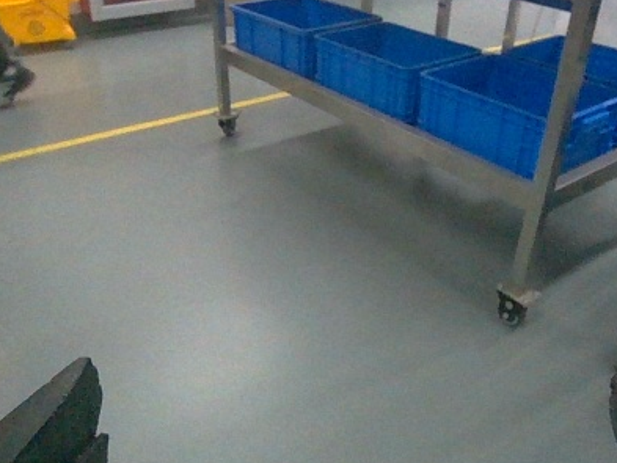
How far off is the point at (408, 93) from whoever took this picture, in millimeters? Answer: About 1743 mm from the camera.
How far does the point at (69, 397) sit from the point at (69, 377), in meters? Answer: Close to 0.003 m.
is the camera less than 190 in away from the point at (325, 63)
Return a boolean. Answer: True
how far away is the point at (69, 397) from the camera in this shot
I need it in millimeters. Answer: It's about 90 mm away.
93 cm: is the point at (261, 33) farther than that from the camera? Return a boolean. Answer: True
